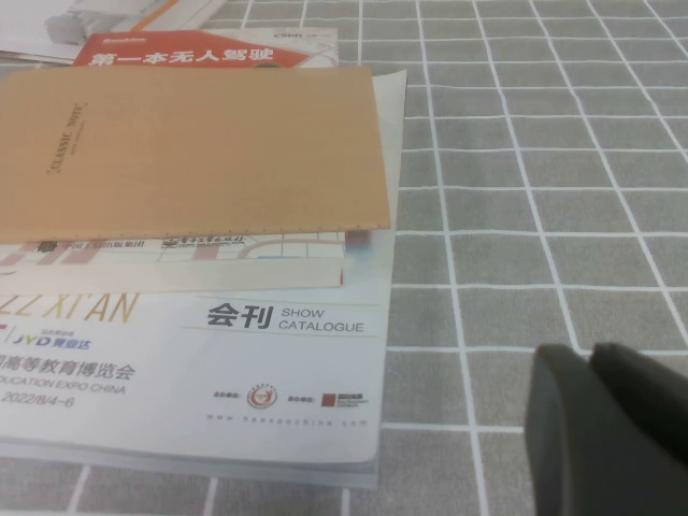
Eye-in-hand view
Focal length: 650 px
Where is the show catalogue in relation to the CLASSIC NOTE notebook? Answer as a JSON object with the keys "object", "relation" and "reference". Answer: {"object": "show catalogue", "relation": "under", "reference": "CLASSIC NOTE notebook"}
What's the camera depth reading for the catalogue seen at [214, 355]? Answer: Approximately 0.271m.
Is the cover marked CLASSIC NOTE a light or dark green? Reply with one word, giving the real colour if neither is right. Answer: Brown
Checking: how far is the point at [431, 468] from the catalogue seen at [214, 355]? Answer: Approximately 0.099m.
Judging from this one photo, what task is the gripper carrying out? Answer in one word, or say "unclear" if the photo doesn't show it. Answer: Unclear
